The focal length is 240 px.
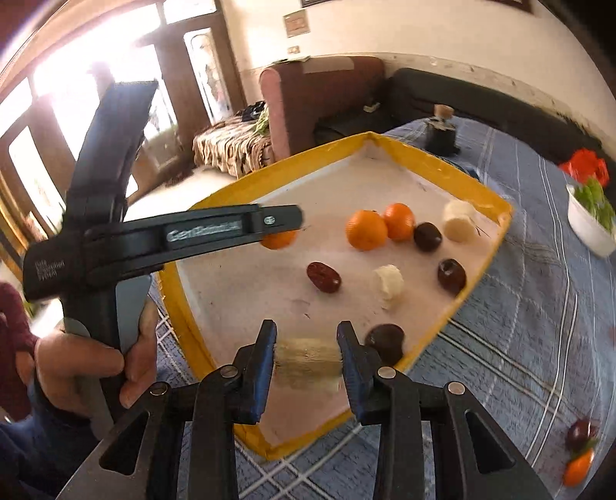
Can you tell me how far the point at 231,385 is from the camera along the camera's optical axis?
0.071 metres

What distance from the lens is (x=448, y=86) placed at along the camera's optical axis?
0.933m

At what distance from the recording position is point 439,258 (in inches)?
7.70

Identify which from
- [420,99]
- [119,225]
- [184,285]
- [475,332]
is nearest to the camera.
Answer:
[119,225]

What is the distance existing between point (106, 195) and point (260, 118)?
2.054m

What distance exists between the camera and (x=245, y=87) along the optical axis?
7.924ft

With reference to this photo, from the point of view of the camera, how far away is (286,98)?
1.004 m

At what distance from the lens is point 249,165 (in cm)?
159.9

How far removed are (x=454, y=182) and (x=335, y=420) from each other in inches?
10.95

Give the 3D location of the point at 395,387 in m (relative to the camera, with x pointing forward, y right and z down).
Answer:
(0.067, 0.031, 0.041)

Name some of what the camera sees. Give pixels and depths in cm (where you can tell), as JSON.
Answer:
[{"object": "blue checked cloth", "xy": [520, 346]}, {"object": "red date", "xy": [323, 277], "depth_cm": 18.2}]

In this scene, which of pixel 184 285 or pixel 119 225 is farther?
pixel 184 285

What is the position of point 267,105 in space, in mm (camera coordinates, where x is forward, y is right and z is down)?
(1103, -205, -898)

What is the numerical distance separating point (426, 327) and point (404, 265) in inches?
2.37

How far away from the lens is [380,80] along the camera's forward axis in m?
1.253

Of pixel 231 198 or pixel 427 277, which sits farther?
pixel 231 198

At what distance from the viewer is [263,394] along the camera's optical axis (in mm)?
78

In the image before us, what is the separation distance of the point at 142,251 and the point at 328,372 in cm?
9.7
